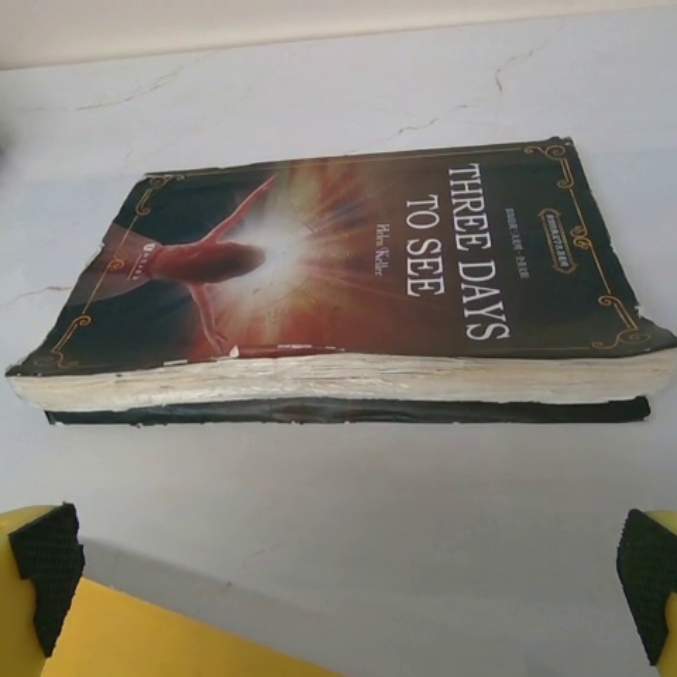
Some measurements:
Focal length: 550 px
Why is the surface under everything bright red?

The surface isn't red; it is a pale whitish-grey with thin reddish-brown veins.

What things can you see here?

A worn book, a pale marbled surface, yellow-and-black gripper parts

Estimate the physical length of the dark brown book at pixel <358, 282> from the picture. (in mm) Return JSON.

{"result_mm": 209}

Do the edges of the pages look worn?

Yes, they look rough and worn.

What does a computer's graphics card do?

It handles the calculations needed to draw images and video on the screen.

